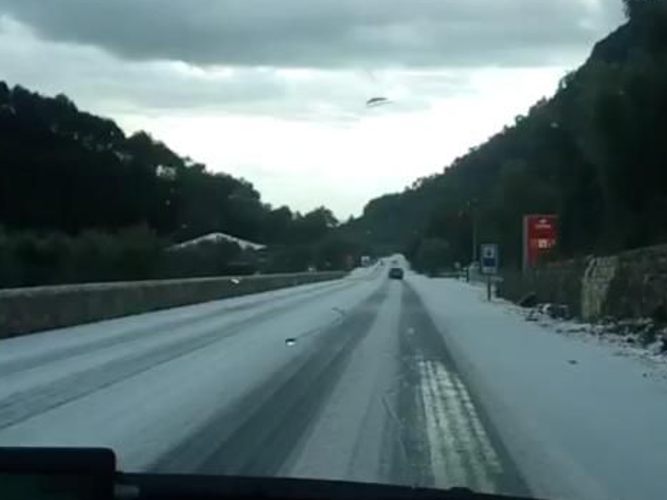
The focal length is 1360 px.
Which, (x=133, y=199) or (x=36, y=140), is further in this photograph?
(x=133, y=199)

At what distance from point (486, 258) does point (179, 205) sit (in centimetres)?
1497

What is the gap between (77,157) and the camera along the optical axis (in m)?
32.0

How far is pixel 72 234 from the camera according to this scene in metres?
34.9

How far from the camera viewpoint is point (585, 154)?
159ft

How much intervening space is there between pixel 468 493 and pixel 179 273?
52071 mm

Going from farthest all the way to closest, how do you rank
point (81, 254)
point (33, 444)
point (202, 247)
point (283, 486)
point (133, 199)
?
point (202, 247)
point (133, 199)
point (81, 254)
point (33, 444)
point (283, 486)

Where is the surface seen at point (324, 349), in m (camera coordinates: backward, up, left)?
(-22.53, -1.64, 0.14)

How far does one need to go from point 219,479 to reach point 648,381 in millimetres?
13017

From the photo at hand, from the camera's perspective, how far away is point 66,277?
115 feet

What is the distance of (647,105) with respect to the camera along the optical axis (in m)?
40.4

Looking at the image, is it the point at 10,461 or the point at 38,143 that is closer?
the point at 10,461

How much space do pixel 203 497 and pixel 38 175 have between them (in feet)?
76.1

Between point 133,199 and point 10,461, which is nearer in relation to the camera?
point 10,461

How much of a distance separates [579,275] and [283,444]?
3320cm

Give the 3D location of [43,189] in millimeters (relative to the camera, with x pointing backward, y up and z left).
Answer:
(-28158, 1250, 5972)

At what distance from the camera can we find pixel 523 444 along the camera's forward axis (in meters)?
11.0

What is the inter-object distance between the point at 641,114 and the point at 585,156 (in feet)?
27.3

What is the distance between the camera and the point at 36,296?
87.3 ft

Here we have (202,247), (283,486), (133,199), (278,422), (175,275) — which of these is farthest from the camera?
(202,247)

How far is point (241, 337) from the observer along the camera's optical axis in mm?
25495

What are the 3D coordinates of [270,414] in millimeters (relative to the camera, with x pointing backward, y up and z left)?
(-13047, -1572, 606)

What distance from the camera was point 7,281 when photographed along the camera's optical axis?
1104 inches
